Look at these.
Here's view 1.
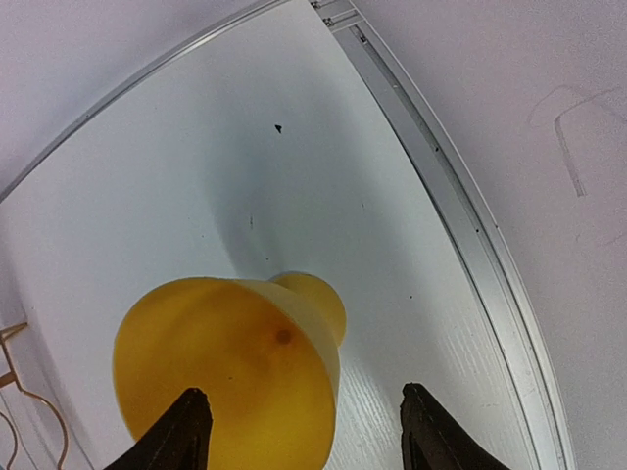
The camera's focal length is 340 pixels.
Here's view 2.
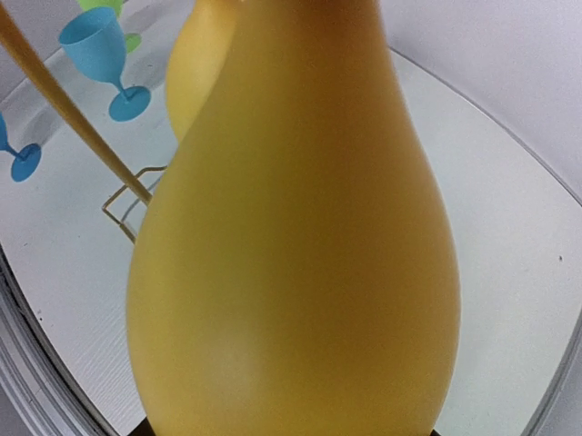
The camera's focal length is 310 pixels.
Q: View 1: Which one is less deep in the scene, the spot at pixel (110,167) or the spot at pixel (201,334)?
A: spot at pixel (201,334)
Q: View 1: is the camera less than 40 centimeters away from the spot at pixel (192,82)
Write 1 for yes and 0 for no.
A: 1
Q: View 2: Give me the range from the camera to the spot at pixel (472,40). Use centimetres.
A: 37.8
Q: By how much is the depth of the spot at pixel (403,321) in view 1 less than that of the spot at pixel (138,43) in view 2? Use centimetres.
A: 24.8
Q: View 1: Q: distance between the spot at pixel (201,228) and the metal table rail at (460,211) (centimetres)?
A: 22.1
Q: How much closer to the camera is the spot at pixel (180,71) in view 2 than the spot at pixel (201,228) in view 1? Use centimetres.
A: 15.3
